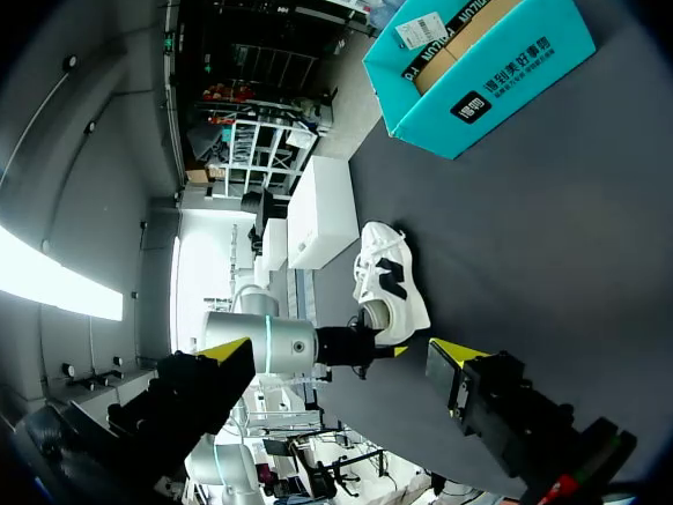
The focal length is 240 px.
Judging by depth only, is the shoe located at (391,276) nearer to the viewer than the teal shoebox located at (474,74)? (Y/N)

N

Find the depth of the surface at (145,260). Reply in plain English.

I'd estimate 3.97 m.

depth of the surface at (332,142)
Reply in plain English.

3.15 m.

In this picture, how far from the camera is the surface at (363,201)? Reply in plain English.

0.75 m, roughly.

Of the surface at (184,222) and the surface at (488,195), which lies nearer to the camera? Reply in plain English.

It looks like the surface at (488,195) is nearer.

Need depth of the surface at (147,231) from the camera. Reply in plain English.

Depth: 4.13 m.

I'd like the distance from the camera to the surface at (172,297). Reply in plain English.

Its depth is about 4.04 m.

